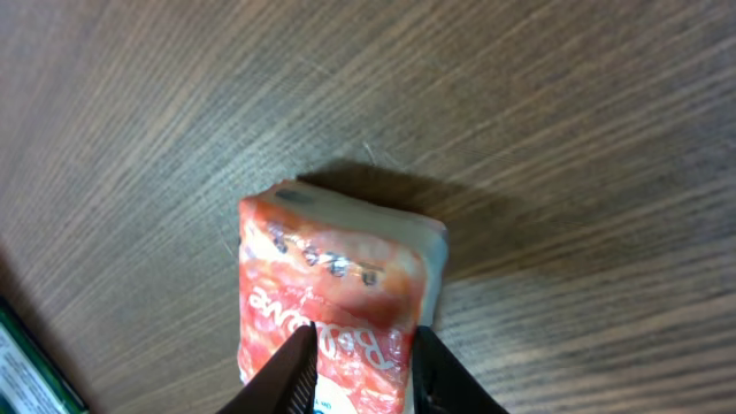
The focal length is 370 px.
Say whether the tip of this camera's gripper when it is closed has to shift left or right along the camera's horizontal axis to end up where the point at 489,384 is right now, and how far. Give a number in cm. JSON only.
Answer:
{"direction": "right", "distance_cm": 3.8}

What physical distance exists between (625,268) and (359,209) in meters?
0.067

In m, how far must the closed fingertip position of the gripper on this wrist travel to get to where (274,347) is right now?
0.028

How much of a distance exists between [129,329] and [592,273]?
0.666 feet

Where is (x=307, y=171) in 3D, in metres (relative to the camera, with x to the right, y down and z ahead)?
(-0.018, -0.011, 0.118)

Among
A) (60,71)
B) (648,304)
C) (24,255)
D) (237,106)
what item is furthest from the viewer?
(24,255)

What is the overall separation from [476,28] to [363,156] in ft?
0.144

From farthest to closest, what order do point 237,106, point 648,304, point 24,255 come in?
point 24,255 → point 237,106 → point 648,304

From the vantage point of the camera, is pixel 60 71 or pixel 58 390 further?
pixel 58 390

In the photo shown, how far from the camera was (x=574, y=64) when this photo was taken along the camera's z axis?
0.082m

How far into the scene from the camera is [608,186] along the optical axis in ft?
0.282

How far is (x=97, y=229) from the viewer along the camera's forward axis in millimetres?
173

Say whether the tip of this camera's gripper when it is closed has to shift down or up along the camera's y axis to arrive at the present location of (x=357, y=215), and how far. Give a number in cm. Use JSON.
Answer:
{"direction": "up", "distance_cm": 3.2}

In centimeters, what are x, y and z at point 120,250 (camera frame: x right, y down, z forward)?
(-11.2, 2.0, 17.0)

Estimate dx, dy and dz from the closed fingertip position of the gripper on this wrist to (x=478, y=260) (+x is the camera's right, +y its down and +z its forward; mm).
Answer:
(32, -20, 9)

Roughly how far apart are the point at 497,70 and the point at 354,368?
81 mm

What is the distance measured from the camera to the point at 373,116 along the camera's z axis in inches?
4.10

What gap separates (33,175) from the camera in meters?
0.182

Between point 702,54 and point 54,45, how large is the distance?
0.690 ft

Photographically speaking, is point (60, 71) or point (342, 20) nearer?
point (342, 20)

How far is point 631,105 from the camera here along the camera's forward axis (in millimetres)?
80

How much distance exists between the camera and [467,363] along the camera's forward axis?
0.114 m

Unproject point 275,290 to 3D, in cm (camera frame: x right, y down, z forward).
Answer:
(-2.4, 2.3, 10.0)

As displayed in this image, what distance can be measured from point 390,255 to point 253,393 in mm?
40

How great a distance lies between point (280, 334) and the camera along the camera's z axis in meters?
0.103

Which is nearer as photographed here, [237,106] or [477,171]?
[477,171]

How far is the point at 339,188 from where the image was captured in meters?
0.115
